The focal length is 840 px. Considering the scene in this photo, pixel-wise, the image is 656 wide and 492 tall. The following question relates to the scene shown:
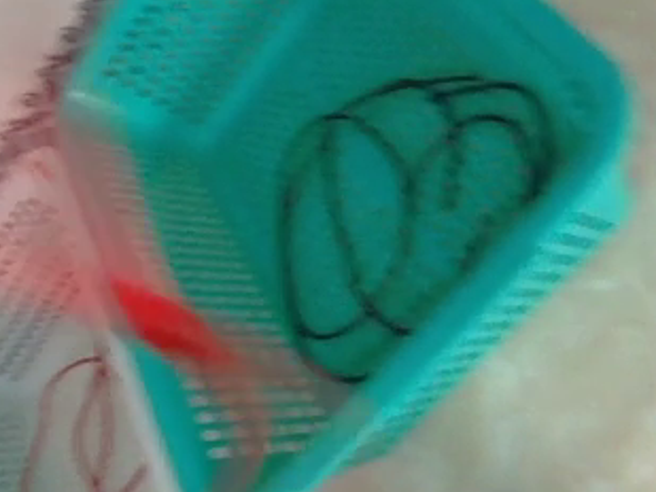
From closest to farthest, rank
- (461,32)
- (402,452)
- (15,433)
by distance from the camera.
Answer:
(402,452), (461,32), (15,433)

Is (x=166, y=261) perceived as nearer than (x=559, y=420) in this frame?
No

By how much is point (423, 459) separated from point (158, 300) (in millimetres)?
167

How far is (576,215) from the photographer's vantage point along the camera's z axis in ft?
0.938

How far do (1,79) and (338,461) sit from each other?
1.351ft

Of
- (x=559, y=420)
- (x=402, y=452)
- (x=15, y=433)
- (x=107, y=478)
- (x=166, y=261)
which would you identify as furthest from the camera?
(x=15, y=433)

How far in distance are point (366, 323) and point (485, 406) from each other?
0.087 m

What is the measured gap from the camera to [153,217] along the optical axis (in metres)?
0.520

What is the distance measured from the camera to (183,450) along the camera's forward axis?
39.1cm

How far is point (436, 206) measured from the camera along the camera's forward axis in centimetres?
44.9

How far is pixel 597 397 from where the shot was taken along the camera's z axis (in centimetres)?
36.8

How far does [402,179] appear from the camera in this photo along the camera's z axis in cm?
47.0

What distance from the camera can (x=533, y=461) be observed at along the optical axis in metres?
0.381

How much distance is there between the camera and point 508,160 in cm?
42.4

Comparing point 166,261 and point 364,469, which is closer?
point 364,469

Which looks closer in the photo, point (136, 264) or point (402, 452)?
point (402, 452)

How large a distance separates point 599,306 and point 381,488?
0.150m

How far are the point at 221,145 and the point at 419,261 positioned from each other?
20.6cm

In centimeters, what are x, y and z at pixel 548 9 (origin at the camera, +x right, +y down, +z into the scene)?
(8.1, -8.7, 30.6)

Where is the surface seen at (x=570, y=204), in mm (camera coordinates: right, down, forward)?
(82, -14, 282)

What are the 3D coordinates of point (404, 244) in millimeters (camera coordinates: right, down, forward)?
(42, -1, 458)

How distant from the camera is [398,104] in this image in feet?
1.593

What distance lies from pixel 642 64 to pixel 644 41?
0.041 feet
